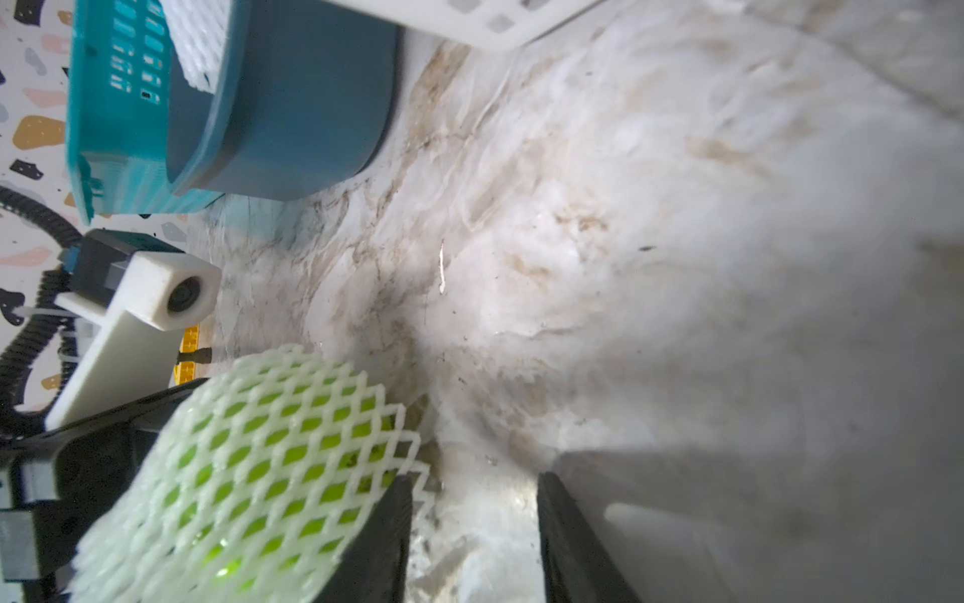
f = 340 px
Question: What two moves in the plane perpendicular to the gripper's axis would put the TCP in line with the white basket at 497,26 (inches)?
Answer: 0.2 right; 4.3 up

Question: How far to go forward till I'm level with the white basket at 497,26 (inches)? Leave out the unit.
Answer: 2.0

